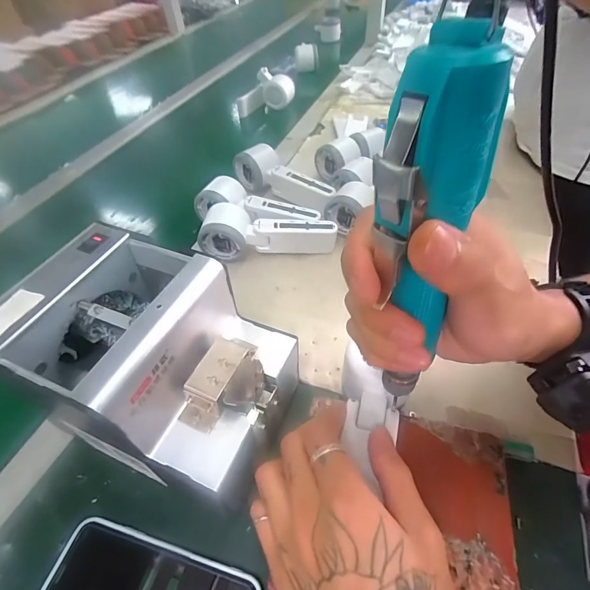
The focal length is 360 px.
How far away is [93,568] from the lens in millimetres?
252

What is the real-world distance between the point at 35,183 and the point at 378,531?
56.40 inches

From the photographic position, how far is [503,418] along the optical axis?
31.4 cm

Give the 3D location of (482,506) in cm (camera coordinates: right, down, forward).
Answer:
(12.5, 14.1, 24.2)

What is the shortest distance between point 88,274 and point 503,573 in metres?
0.33

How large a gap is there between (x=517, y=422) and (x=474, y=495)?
98 mm

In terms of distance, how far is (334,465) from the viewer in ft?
0.66

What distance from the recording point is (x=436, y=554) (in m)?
0.19

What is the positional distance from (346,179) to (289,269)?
0.506 feet

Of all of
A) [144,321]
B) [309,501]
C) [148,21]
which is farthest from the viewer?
[148,21]

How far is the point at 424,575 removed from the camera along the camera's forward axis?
174mm

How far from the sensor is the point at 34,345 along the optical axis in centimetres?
23.6

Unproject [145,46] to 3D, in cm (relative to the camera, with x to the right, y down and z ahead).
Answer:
(-48.6, -80.7, 117.9)

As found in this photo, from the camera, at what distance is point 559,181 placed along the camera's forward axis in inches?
20.54

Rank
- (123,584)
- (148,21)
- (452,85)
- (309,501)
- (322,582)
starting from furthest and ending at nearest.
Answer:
(148,21) > (123,584) > (309,501) > (322,582) > (452,85)

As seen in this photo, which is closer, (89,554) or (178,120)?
(89,554)

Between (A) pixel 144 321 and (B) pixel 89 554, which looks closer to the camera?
(A) pixel 144 321

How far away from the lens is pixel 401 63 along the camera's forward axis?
791mm

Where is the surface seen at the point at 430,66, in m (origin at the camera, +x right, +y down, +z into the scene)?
(0.043, -0.073, 0.116)

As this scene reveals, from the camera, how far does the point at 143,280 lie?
1.005 ft

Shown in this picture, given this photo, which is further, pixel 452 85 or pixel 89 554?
pixel 89 554

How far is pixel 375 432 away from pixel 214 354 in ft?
0.40

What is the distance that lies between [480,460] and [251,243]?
1.070 feet
